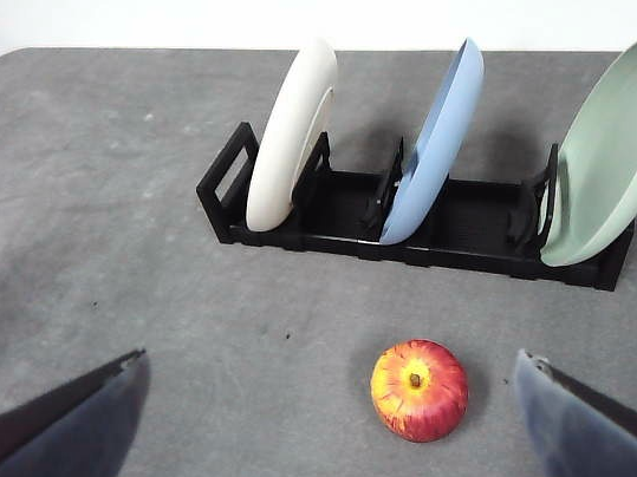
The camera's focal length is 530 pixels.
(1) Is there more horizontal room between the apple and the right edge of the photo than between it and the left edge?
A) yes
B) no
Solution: B)
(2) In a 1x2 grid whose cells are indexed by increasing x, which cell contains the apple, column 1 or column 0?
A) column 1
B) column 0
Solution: A)
